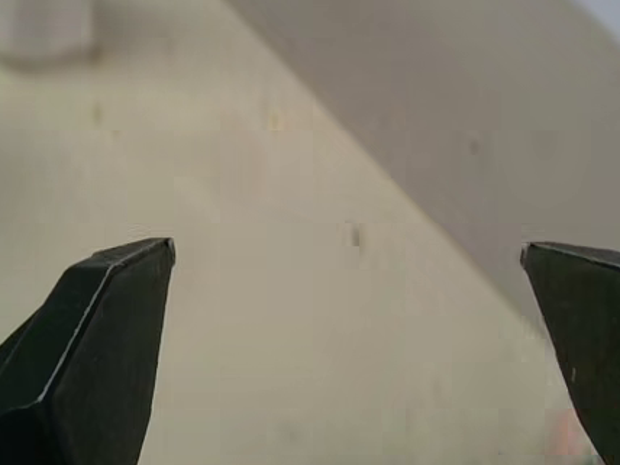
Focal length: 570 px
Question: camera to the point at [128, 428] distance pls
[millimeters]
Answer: 79 millimeters.

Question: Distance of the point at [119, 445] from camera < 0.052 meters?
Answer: Nope.

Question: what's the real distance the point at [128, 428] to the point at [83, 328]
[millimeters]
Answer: 20 millimeters.

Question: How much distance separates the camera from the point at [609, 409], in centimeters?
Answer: 8.1 centimeters.

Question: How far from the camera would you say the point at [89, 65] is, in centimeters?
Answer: 29.1 centimeters.

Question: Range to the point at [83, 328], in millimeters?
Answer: 67 millimeters.

